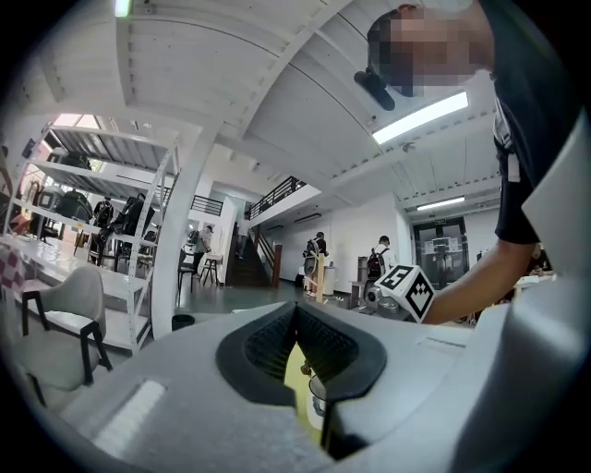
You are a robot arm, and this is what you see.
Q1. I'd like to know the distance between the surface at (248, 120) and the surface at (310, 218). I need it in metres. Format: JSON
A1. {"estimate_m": 3.645}

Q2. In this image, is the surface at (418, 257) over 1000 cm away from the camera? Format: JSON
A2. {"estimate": false}

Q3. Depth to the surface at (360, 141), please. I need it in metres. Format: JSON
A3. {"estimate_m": 1.926}

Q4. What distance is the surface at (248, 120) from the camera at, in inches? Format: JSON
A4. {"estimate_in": 60.6}

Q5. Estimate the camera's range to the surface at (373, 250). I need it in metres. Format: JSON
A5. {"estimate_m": 2.661}

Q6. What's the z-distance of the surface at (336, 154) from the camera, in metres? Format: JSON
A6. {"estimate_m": 2.304}

